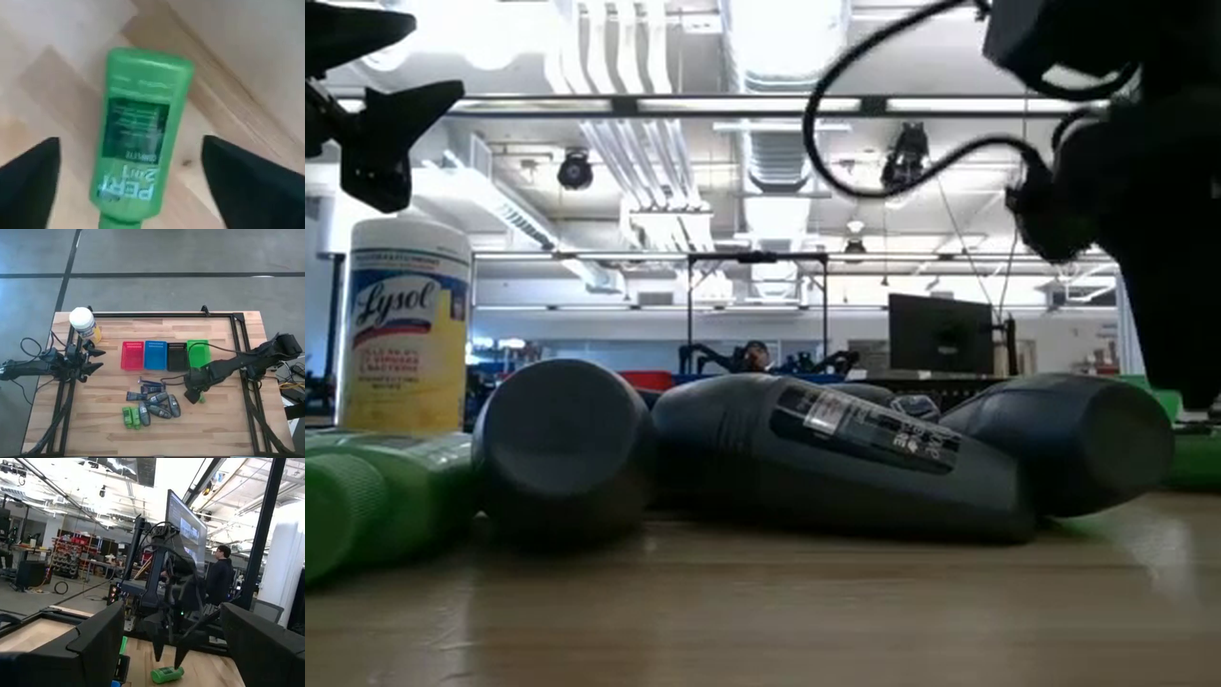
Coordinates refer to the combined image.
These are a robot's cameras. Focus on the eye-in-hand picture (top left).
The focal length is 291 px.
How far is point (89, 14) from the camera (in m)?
0.14
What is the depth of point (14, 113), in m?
0.16
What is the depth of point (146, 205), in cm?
11.7
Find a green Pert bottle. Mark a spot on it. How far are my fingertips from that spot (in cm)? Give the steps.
Where the fingertips would meet: pixel (138, 154), depth ≈ 10.9 cm
Green Pert bottle: pixel (133, 137), depth ≈ 11.2 cm
Forward = object depth - fingertip depth = 11.2 - 10.9 = 0.3 cm
Right of the fingertips ≈ -0.2 cm
Down from the fingertips ≈ -0.6 cm
Distance = √(forward² + right² + down²) = √(0.3² + (-0.2)² + (-0.6)²) = 0.7 cm
